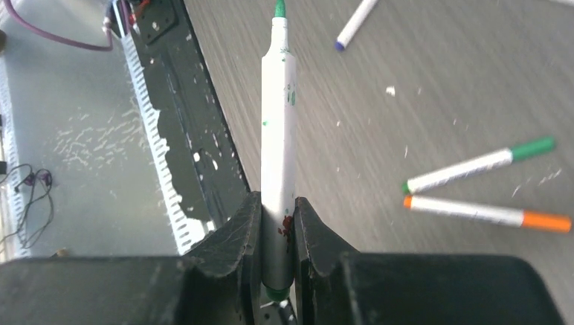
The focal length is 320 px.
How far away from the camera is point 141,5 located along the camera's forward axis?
0.505 m

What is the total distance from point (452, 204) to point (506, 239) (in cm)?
5.0

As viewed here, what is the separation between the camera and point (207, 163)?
42.1 centimetres

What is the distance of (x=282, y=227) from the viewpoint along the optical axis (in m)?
0.118

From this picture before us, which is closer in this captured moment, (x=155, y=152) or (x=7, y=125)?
(x=155, y=152)

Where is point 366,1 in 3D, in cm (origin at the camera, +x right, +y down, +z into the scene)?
(8.5, -17.2, 34.1)

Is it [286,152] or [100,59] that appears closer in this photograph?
[286,152]

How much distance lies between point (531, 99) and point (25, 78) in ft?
2.790

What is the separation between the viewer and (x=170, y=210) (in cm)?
43.6

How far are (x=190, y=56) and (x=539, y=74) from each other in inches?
15.96

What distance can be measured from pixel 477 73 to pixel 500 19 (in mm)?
53

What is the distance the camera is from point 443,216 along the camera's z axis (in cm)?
29.3

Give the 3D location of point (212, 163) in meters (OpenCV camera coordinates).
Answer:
(-0.097, 0.001, 0.417)

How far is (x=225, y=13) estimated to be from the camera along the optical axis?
1.444 feet

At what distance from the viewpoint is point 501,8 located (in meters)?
0.293

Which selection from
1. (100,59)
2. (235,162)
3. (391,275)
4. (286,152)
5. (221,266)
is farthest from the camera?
(100,59)

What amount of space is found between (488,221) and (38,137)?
0.737m

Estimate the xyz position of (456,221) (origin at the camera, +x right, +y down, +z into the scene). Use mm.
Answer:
(152, 54, 288)

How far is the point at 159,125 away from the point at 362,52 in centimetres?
29.8

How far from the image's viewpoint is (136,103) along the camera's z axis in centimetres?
49.3

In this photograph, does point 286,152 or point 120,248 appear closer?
point 286,152

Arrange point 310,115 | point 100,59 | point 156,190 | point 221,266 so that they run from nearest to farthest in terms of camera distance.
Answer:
1. point 221,266
2. point 310,115
3. point 156,190
4. point 100,59

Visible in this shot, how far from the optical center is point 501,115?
28.3 cm
